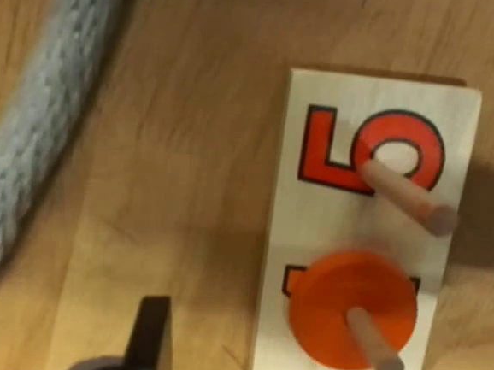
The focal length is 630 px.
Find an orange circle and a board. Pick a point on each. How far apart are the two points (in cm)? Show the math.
Orange circle: pixel (351, 279), depth: about 17.9 cm
Board: pixel (401, 120), depth: about 17.4 cm
Difference in the image plane: about 4.6 cm
Depth difference = 17.9 - 17.4 = 0.5 cm
Straight-line distance = sqrt(difference in the image plane^2 + depth difference^2) = sqrt(4.6^2 + 0.5^2) = 4.6 cm
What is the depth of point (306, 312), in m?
0.183
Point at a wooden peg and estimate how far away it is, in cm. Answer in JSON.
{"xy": [435, 215], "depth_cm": 12.9}
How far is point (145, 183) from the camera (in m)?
0.190
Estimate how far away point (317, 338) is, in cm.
18.5
